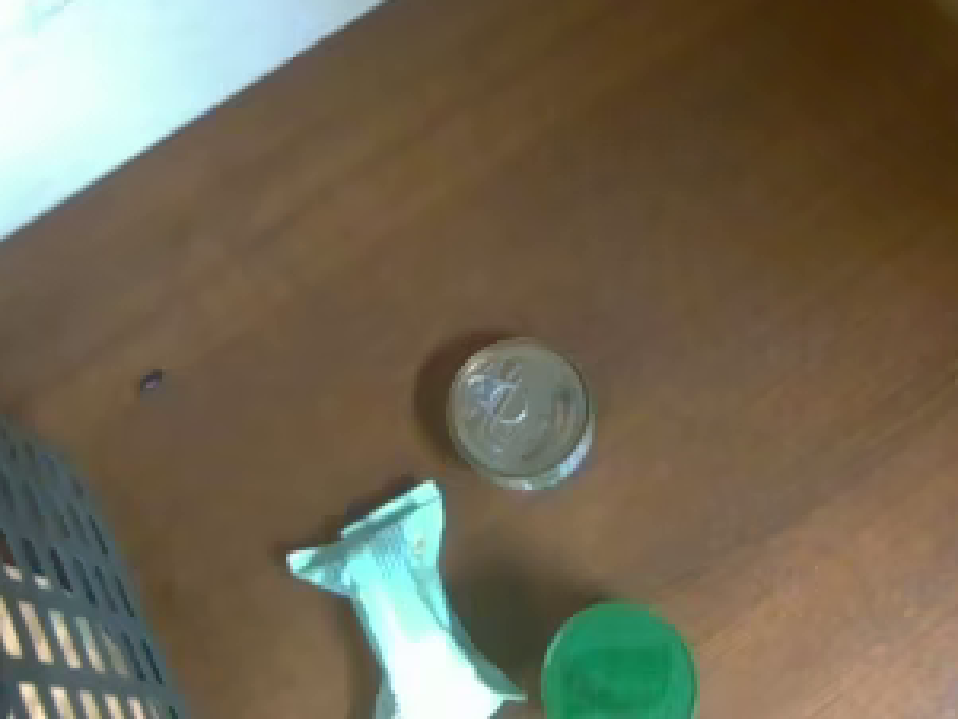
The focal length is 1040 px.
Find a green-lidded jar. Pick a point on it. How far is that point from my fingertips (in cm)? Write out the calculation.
Where the fingertips would meet: at (535, 649), depth ≈ 9.5 cm
Green-lidded jar: at (622, 666), depth ≈ 43.6 cm
Forward = object depth - fingertip depth = 43.6 - 9.5 = 34.1 cm
Right of the fingertips ≈ 3.6 cm
Down from the fingertips ≈ 13.3 cm
Total distance = √(forward² + right² + down²) = √(34.1² + 3.6² + 13.3²) = 36.8 cm
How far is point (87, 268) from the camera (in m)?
0.636
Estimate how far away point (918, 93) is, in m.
0.618
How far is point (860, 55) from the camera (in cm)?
63.4
